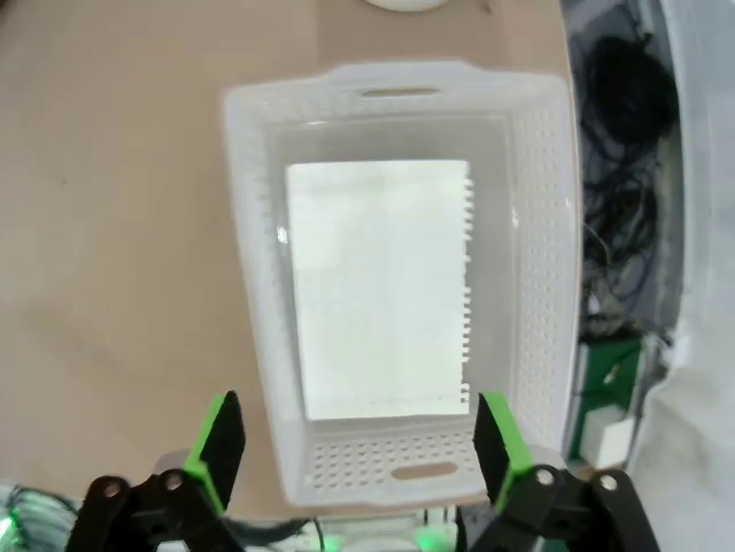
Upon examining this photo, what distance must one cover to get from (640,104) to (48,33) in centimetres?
157.0

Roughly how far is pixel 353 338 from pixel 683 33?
5.144 ft

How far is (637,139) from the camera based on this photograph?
1.164 metres

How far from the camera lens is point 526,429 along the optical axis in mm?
337

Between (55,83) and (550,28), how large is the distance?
0.438 metres

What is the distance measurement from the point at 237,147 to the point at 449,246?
0.563 feet

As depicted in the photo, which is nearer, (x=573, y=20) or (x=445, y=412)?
(x=445, y=412)

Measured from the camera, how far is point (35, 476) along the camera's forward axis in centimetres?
35.3

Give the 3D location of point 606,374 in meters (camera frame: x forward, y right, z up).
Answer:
(1.166, 0.764, -0.285)

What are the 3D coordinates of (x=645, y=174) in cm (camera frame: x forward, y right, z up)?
(120.6, 97.7, 38.9)

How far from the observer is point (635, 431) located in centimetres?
134.3

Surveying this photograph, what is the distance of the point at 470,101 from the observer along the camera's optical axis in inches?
10.49

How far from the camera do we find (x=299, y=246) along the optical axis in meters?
0.313

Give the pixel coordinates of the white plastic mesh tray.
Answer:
(248, 266)

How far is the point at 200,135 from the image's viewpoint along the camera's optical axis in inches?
11.50

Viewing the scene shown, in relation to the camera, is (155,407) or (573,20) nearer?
(155,407)

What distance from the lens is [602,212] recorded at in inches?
48.32

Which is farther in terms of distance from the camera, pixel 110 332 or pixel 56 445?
pixel 56 445
